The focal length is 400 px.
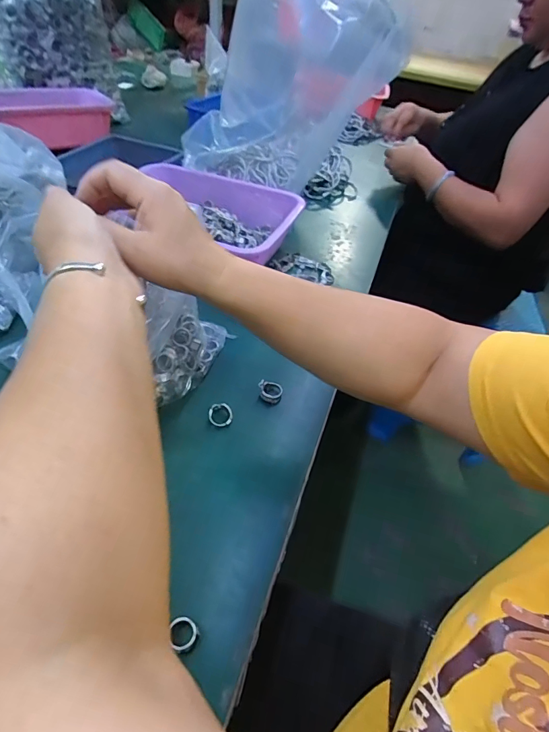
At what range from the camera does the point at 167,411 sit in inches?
17.06

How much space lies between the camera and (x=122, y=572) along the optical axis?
119 millimetres

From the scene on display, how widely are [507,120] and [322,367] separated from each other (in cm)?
68.7

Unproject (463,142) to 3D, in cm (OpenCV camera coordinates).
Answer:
(35.0, -41.0, 76.6)

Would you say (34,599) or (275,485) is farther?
(275,485)

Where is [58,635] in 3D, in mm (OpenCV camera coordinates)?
(-55, 68, 95)

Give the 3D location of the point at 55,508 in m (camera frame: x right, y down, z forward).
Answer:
(-0.066, 0.043, 0.116)

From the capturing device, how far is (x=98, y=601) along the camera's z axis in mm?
106

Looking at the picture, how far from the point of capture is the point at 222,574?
0.316 metres

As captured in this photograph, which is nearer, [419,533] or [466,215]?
[466,215]

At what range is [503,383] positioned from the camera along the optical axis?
0.250m

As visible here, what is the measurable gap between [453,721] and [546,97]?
83.3cm

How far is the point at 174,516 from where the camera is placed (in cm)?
35.0

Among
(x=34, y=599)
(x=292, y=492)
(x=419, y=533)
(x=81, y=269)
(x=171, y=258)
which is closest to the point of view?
(x=34, y=599)

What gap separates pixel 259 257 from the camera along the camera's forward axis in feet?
1.762

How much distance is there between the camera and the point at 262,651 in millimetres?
371

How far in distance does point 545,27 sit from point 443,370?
0.714m

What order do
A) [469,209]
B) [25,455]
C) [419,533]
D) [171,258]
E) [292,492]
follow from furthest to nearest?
[419,533] > [469,209] > [292,492] > [171,258] > [25,455]

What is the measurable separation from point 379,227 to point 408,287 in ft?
0.669

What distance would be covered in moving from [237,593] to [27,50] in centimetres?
123.4

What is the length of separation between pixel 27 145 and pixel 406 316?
1.811ft

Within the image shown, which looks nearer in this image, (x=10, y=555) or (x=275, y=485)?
(x=10, y=555)

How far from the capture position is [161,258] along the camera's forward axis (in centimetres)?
29.1
